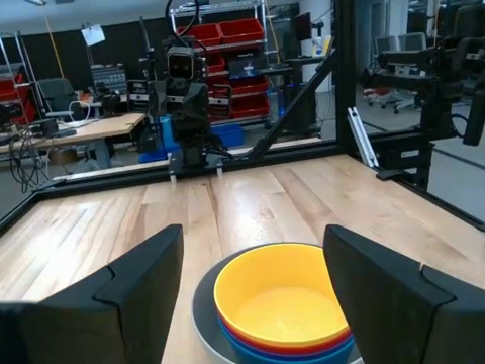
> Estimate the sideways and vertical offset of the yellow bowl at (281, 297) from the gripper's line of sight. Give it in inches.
Correction is 1.6 inches to the right and 5.6 inches down.
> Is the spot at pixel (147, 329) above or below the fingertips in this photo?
In the photo, the spot at pixel (147, 329) is below the fingertips.
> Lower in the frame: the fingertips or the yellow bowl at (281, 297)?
In the frame, the yellow bowl at (281, 297) appears lower than the fingertips.
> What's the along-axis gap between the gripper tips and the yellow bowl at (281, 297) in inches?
The yellow bowl at (281, 297): 5.9 inches.
